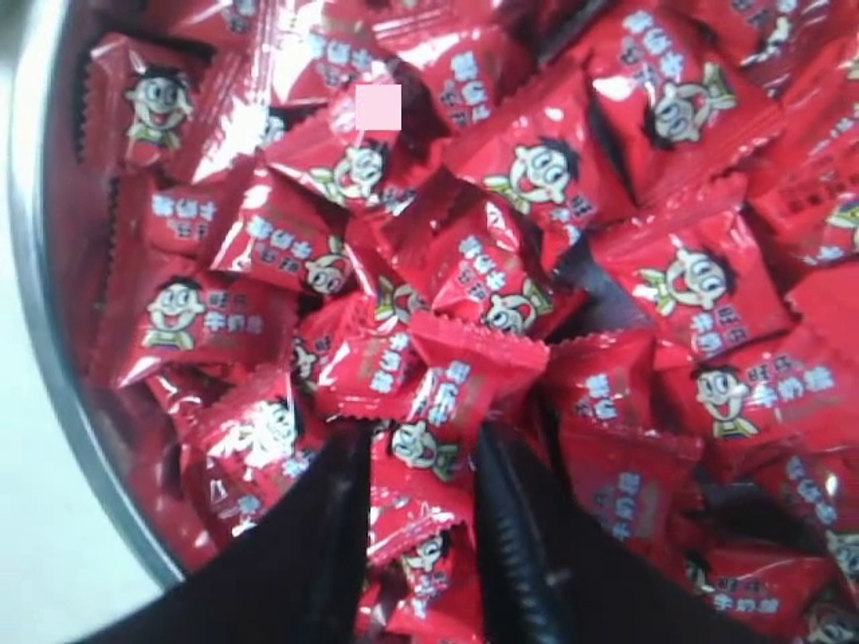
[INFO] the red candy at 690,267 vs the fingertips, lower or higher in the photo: higher
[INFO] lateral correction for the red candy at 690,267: right
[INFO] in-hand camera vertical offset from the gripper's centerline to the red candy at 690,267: 3.2 centimeters up
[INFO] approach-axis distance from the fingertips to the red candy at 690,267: 1.9 centimeters
